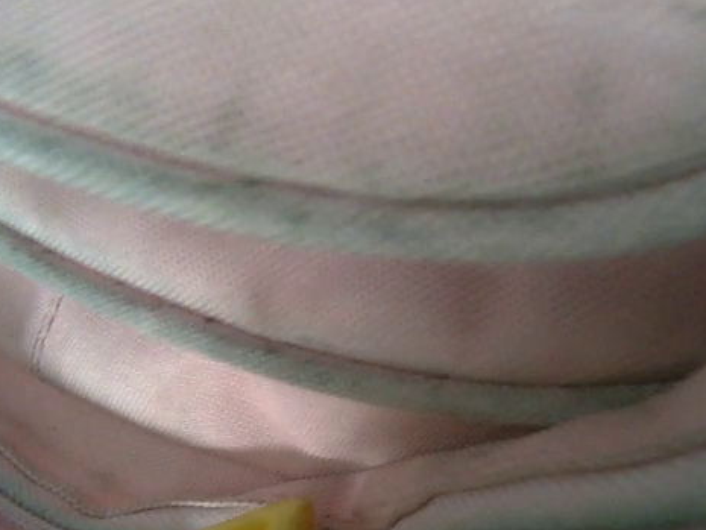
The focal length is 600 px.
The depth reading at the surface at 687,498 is 6.3 cm.
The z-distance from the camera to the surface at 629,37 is 6.5 cm.
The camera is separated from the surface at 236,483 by 10.0 cm.
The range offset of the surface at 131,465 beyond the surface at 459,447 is 2.3 cm.
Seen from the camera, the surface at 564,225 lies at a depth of 6.8 cm.
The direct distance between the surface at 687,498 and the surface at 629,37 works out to 5.2 cm.
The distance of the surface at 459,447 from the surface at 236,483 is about 4.0 cm.
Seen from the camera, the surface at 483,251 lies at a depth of 7.0 cm.
